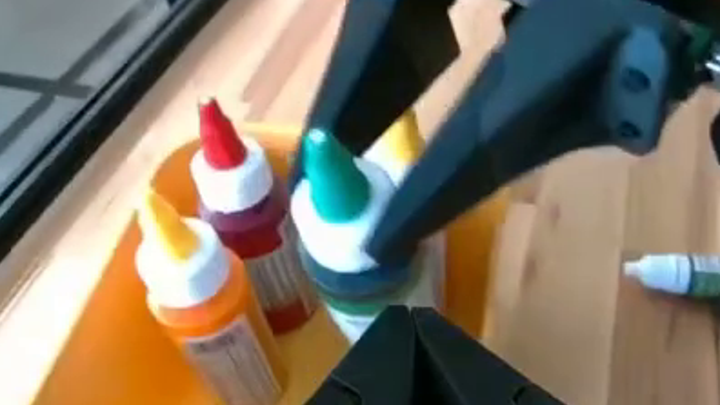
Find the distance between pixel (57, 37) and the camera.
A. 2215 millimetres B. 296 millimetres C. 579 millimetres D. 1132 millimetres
A
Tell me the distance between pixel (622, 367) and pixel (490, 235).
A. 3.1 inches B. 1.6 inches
A
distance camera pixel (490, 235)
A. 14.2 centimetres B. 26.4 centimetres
B
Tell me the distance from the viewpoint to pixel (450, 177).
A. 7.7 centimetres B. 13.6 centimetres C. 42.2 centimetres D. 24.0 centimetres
B
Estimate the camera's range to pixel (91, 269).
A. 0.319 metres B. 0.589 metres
A
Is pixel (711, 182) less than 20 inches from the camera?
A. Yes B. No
A
